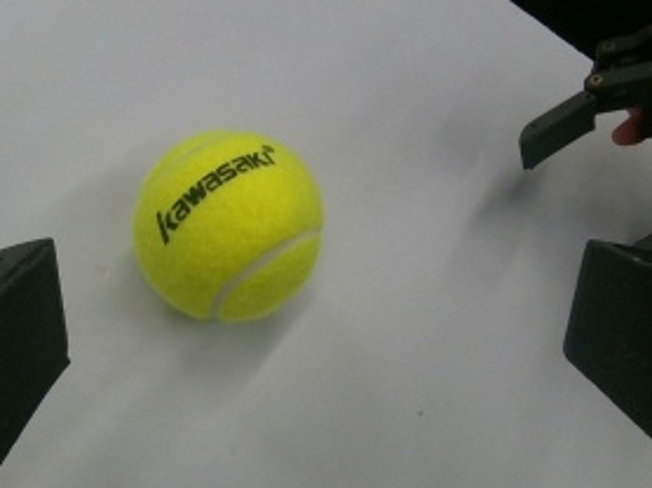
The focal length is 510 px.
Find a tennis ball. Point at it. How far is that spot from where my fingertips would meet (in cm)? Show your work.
Where the fingertips would meet: at (306, 258), depth ≈ 11.2 cm
Tennis ball: at (228, 224), depth ≈ 14.8 cm
Ahead = object depth − fingertip depth = 14.8 − 11.2 = 3.6 cm
Right of the fingertips ≈ -1.9 cm
Down from the fingertips ≈ -0.9 cm
Straight-line distance = √(ahead² + right² + down²) = √(3.6² + (-1.9)² + (-0.9)²) = 4.2 cm
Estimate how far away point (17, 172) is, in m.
0.202
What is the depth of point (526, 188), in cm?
30.1
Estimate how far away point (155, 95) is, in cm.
24.4
